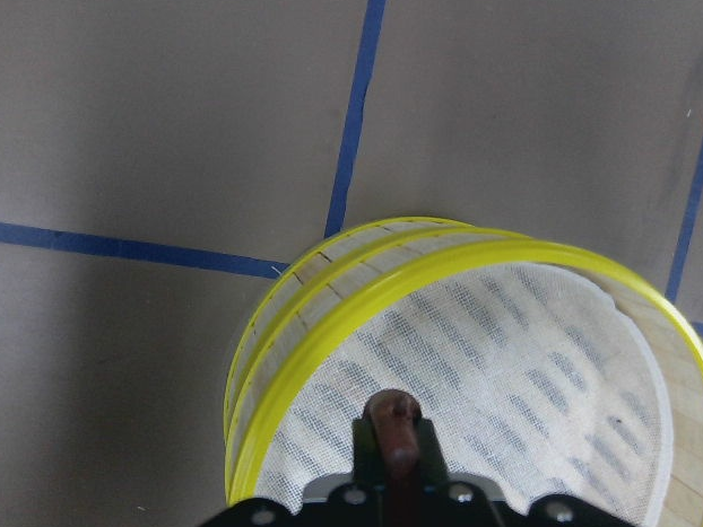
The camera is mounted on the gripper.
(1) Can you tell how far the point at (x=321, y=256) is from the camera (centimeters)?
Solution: 27.4 centimeters
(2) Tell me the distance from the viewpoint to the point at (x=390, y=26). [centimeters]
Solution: 29.1 centimeters
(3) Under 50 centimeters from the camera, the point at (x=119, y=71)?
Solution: Yes
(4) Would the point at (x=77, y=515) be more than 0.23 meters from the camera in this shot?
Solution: Yes
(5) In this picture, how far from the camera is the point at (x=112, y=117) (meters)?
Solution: 0.266 meters
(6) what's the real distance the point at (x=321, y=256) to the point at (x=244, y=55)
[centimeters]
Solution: 11.4 centimeters
